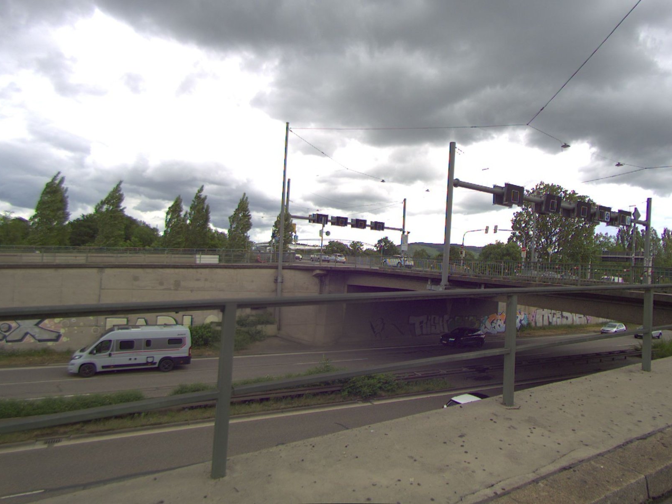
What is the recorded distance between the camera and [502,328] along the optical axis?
49.6 meters

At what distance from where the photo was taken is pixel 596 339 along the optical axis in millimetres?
44583

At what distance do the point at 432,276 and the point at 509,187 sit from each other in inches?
300

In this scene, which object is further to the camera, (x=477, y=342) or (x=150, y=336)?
(x=477, y=342)

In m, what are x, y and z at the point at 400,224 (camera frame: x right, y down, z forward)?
(9.92, -3.99, 63.48)

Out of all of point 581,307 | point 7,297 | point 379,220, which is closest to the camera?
point 581,307

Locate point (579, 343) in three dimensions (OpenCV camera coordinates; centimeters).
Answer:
(2505, 904, 4153)

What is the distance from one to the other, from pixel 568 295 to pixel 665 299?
167 inches

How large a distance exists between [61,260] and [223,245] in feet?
59.1

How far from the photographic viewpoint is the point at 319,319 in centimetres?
3746

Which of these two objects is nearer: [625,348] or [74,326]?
[74,326]

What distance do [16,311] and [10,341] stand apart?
6.18ft

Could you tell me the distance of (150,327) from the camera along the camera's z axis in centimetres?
2515

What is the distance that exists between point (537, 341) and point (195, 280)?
111 feet

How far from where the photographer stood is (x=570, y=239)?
77.2 m

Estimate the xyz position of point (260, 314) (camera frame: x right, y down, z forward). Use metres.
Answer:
(-6.28, 5.07, 34.85)

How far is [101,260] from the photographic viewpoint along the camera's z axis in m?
29.5

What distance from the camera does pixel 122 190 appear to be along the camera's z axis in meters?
40.4

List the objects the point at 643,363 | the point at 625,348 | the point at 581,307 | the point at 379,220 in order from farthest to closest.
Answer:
the point at 379,220 → the point at 625,348 → the point at 643,363 → the point at 581,307

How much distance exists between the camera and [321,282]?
37.6m

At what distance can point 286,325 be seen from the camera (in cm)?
3598

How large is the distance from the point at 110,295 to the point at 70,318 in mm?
2737

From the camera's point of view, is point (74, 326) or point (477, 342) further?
point (477, 342)
